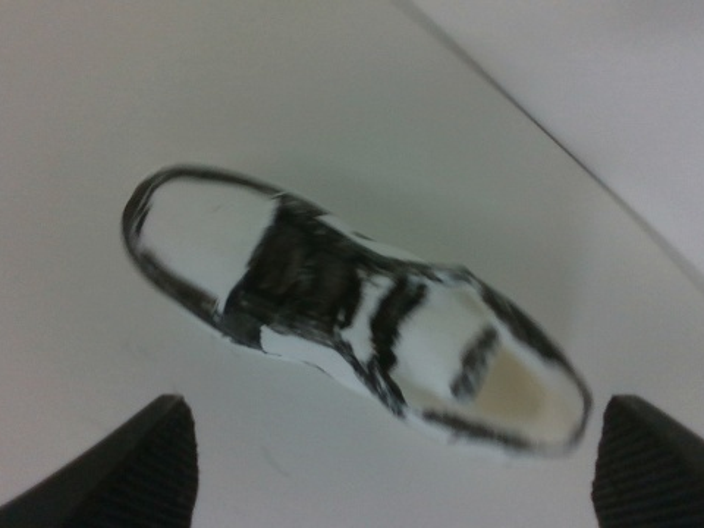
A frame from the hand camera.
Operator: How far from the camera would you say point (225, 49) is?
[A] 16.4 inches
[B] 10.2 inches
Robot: B
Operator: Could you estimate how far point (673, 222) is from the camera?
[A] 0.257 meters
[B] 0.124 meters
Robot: A
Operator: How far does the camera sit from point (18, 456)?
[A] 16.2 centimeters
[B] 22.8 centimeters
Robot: B
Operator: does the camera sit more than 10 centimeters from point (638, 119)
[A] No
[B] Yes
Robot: B
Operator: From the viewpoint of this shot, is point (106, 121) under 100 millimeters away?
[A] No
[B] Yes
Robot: A
